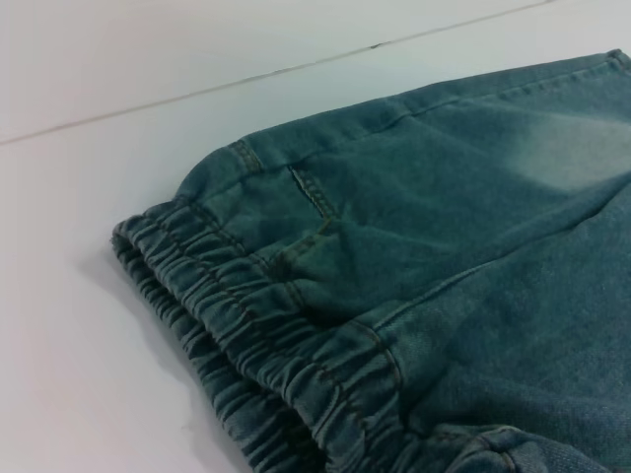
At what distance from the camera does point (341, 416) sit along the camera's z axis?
22.2 cm

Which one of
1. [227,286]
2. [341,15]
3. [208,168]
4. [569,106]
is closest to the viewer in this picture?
[227,286]

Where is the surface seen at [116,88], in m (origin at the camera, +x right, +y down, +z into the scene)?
(-0.135, -0.106, 0.425)

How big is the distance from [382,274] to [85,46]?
319 millimetres

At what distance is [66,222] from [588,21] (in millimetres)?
598

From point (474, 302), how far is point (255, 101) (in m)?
0.23

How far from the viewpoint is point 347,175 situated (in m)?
0.36

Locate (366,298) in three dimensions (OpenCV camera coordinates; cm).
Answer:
(2.7, 2.7, 27.9)

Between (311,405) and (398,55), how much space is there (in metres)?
0.39

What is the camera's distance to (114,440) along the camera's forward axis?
0.23 meters

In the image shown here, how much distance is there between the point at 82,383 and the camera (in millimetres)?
242

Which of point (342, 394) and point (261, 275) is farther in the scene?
point (261, 275)

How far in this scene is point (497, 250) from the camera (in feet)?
1.03

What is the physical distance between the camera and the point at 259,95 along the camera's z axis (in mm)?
443

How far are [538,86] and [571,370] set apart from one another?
0.30 metres

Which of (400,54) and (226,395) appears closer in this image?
(226,395)

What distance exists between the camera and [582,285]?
299 mm

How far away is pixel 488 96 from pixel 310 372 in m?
0.31

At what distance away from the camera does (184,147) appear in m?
0.38

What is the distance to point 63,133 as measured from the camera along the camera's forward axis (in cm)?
37.4

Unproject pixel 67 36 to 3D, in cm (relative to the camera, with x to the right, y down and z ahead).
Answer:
(-19.0, -16.0, 47.8)

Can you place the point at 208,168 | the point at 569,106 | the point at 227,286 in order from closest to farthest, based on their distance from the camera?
the point at 227,286, the point at 208,168, the point at 569,106

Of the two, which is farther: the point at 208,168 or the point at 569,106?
the point at 569,106
